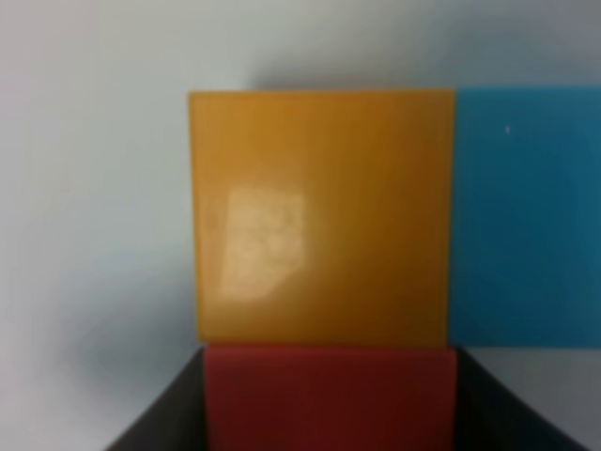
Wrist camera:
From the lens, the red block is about 0.111 metres away.
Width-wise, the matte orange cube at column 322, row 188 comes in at 0.046 metres.
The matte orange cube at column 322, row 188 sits 0.104 metres from the camera.
